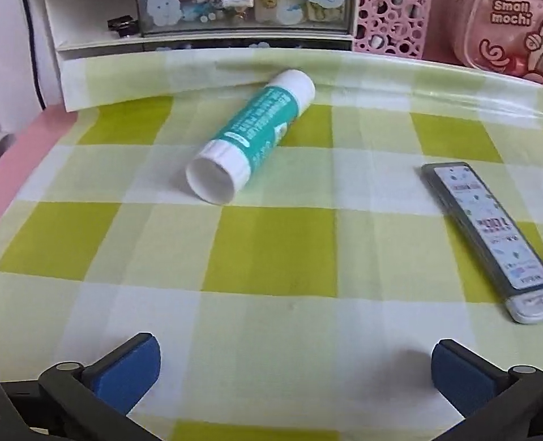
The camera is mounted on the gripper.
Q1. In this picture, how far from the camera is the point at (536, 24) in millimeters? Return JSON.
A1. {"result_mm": 286}

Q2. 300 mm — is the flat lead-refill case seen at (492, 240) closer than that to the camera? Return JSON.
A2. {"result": true}

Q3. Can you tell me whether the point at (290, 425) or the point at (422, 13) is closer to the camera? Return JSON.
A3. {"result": "point at (290, 425)"}

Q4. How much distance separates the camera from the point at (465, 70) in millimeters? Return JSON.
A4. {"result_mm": 272}

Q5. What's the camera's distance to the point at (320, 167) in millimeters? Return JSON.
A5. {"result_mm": 236}

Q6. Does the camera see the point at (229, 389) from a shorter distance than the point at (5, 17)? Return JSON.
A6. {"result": true}

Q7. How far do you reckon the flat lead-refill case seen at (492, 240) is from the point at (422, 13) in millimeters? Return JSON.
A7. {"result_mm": 240}

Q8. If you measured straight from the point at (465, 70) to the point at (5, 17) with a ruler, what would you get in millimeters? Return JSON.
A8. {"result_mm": 469}

